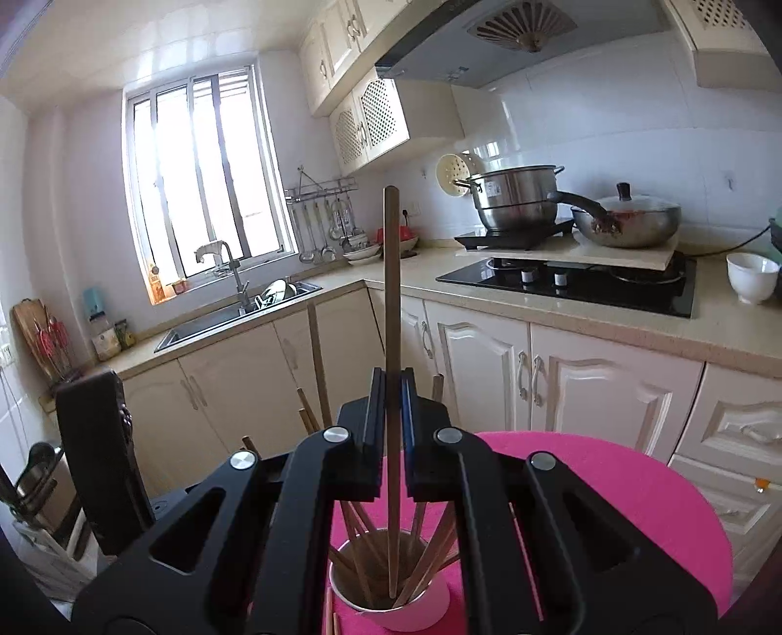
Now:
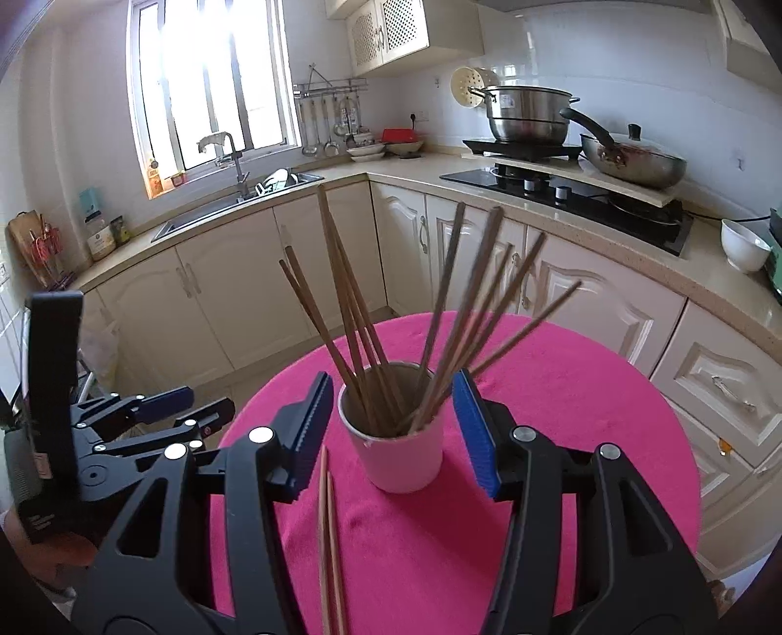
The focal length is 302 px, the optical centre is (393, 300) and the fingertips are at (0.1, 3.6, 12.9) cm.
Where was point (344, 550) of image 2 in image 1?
out of view
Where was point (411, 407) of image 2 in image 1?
[404, 575]
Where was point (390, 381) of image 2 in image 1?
[381, 548]
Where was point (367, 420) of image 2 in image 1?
[361, 583]
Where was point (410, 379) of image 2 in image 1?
[404, 543]
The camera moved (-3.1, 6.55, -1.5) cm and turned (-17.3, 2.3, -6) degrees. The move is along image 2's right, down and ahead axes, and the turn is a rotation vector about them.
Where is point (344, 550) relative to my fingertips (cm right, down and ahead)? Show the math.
Same point in image 1: out of view, so can't triangulate
Depth ≈ 19.5 cm
Right of the camera ≈ -4.3 cm
Down from the camera ≈ 22.2 cm
Offset = (right, down, depth) - fingertips = (-4.3, 22.2, 19.5) - (0.1, 3.6, 12.9) = (-4.4, 18.6, 6.6) cm
Between the fingers? no
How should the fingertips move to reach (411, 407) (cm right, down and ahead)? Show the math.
Same point in image 1: (404, 575)
Lens distortion: too large to triangulate
Depth ≈ 23.7 cm
Right of the camera ≈ 1.5 cm
Down from the camera ≈ 8.8 cm
Offset = (right, down, depth) - fingertips = (1.5, 8.8, 23.7) - (0.1, 3.6, 12.9) = (1.4, 5.2, 10.8) cm
Between the fingers? no
